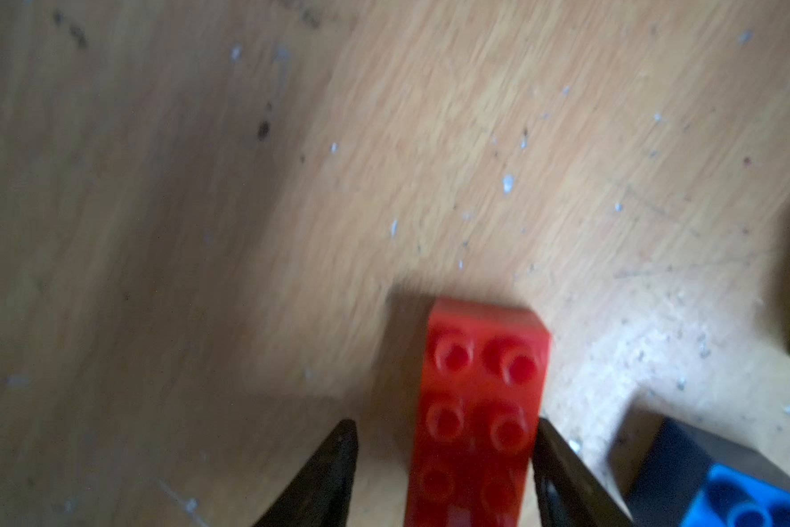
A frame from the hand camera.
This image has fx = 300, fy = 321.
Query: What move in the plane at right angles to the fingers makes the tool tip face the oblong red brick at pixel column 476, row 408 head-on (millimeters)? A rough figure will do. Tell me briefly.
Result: Jog 10 mm right and 20 mm up.
